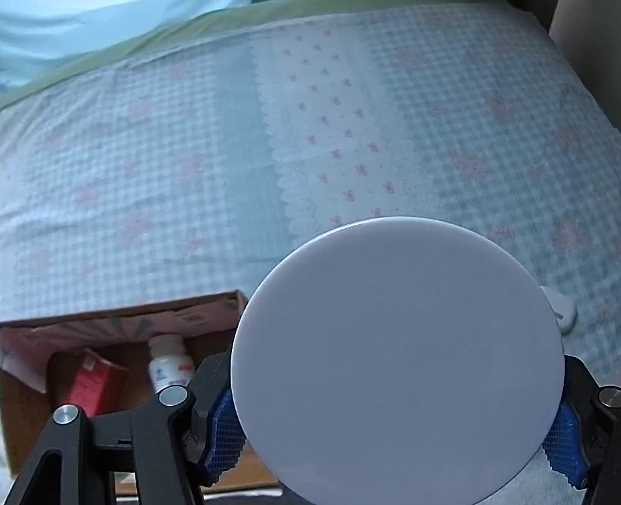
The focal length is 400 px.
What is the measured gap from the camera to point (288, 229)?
501mm

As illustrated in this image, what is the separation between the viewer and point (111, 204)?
53.1 centimetres

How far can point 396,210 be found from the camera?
0.49 meters

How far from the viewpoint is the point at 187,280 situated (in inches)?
19.00

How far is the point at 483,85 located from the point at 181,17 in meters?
0.74

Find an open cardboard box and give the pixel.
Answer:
(36, 403)

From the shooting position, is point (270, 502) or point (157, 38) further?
point (157, 38)

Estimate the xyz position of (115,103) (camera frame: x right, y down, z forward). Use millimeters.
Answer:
(-354, -245, 610)

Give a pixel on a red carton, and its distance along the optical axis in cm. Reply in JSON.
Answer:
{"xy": [92, 383], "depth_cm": 39.5}

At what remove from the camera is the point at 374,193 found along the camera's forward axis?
1.659 feet

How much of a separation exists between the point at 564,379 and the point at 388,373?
4.3 centimetres

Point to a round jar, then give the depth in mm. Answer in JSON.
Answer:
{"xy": [398, 370], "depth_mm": 77}

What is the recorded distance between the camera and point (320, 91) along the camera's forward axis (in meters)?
0.58

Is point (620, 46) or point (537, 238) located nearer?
point (537, 238)

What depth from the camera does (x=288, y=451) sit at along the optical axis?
0.258ft

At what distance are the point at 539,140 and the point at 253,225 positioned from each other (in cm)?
42.0

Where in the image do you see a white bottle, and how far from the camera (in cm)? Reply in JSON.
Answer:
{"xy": [170, 370], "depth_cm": 39.3}

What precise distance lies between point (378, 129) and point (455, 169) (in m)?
0.12

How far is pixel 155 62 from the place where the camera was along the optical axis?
2.114 ft

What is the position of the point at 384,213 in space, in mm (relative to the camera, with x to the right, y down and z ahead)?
(92, -49, 492)

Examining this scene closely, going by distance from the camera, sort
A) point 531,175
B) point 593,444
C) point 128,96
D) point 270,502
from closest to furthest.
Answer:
point 593,444 < point 270,502 < point 531,175 < point 128,96
